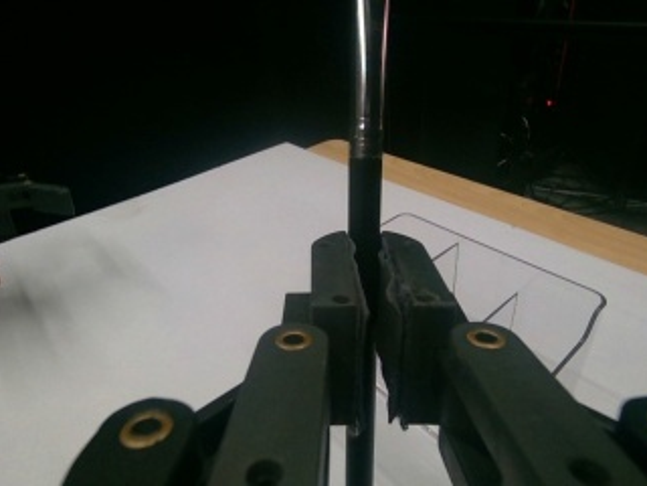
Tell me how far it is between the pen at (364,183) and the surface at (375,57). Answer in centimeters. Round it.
About 2 centimeters, straight-line.

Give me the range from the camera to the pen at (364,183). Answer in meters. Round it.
Somewhere near 0.08 meters.

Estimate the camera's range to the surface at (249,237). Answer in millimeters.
480 millimeters from the camera.

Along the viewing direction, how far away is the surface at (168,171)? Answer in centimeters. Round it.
102 centimeters, roughly.

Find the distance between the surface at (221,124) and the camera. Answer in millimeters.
1077 millimeters from the camera.

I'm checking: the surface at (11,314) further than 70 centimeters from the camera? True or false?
False

